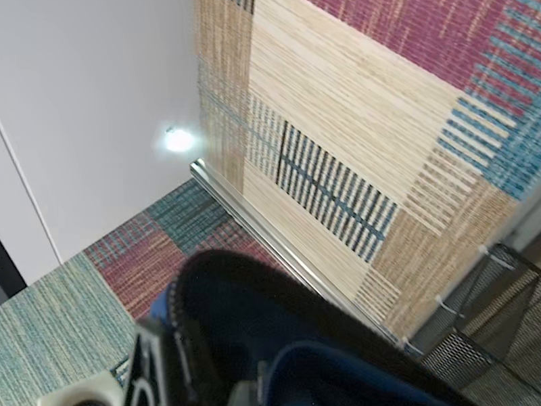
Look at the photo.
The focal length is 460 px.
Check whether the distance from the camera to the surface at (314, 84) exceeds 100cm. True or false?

False.

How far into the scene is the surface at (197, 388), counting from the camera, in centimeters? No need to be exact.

11cm.

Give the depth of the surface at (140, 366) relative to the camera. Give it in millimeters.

122mm.

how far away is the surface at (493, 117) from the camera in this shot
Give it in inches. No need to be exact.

19in.

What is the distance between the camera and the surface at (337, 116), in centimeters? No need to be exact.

63cm.

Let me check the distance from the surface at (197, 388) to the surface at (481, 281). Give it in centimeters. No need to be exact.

52cm.

